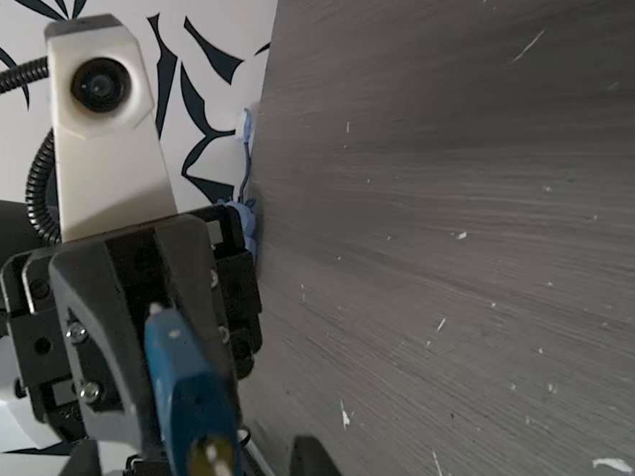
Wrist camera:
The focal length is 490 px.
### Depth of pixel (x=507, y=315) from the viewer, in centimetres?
32.2

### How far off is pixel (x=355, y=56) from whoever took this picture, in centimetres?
49.3

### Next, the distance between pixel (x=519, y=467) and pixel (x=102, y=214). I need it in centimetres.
25.6

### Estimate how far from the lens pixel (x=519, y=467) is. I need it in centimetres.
30.5

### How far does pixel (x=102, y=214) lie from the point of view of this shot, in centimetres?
17.1

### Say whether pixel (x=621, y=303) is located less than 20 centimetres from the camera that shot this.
no

